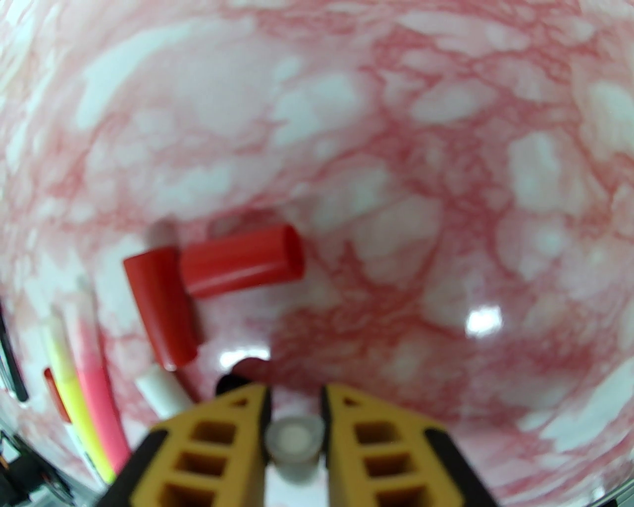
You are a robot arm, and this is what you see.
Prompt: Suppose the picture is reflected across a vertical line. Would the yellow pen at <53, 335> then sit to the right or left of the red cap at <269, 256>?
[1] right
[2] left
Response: [1]

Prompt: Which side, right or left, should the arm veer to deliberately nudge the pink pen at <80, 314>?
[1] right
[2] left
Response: [2]

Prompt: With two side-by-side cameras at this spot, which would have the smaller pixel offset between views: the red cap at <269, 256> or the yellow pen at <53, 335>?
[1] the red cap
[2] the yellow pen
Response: [2]

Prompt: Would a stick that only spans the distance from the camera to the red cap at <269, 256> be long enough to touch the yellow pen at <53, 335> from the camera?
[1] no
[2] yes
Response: [1]

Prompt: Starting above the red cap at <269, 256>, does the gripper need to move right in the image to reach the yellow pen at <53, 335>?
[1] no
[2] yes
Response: [1]

